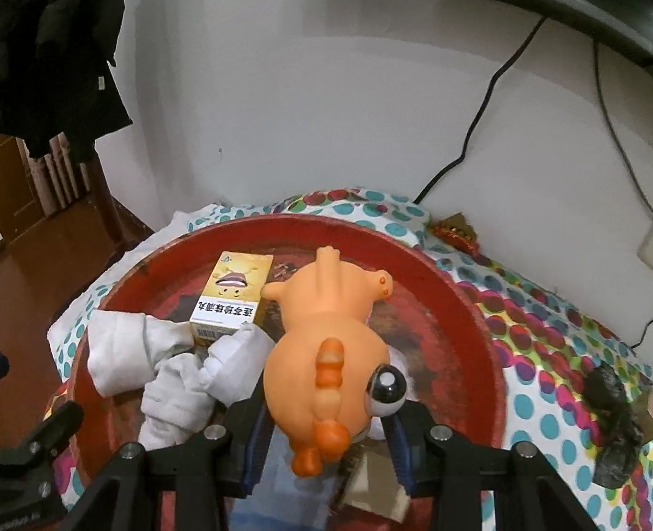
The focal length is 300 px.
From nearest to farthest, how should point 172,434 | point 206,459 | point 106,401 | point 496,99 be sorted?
point 206,459
point 172,434
point 106,401
point 496,99

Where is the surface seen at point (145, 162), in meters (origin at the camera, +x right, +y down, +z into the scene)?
(-0.661, -0.398, 0.894)

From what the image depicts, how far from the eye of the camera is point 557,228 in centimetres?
26.7

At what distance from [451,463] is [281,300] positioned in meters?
0.088

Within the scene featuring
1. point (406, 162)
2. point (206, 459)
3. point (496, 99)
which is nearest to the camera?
point (206, 459)

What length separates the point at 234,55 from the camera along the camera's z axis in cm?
42.3

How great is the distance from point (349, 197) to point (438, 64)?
0.675 feet

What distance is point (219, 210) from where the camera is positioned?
0.659 meters

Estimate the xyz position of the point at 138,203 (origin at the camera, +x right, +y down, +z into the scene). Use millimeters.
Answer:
(-894, -318, 1180)

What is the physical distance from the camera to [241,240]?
11.82 inches

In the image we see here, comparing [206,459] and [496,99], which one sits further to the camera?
[496,99]

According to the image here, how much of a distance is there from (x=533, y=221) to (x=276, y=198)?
0.444m

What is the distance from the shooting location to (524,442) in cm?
5.9

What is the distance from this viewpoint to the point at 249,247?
1.006 feet

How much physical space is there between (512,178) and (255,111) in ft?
1.402

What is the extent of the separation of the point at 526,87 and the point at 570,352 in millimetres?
290

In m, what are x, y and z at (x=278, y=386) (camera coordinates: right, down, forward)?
(-0.015, 0.037, 0.084)

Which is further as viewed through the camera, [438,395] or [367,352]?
[438,395]

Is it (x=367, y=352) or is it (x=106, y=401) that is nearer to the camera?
(x=367, y=352)

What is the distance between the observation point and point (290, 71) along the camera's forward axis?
0.386 metres

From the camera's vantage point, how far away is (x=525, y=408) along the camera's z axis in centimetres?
18.7

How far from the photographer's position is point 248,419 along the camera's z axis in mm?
78

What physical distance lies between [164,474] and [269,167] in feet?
1.739
